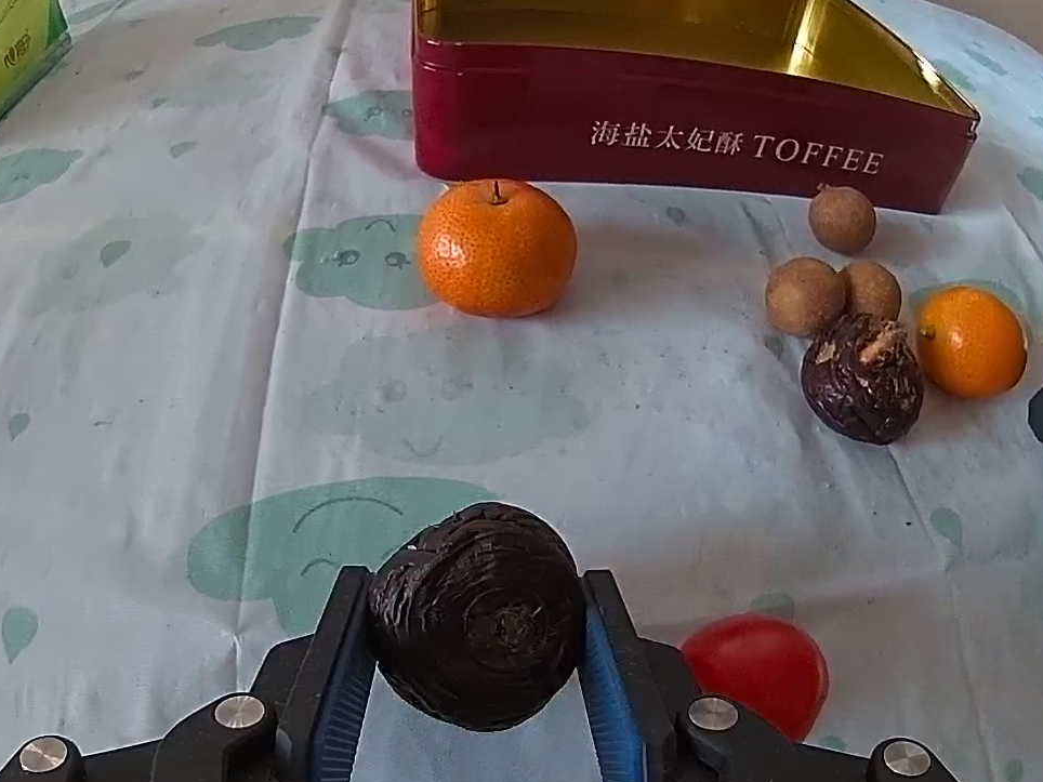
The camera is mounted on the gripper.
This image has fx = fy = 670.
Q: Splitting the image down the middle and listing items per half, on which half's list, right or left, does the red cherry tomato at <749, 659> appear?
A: right
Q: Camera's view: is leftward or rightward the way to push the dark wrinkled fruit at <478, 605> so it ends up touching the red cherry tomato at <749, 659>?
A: rightward
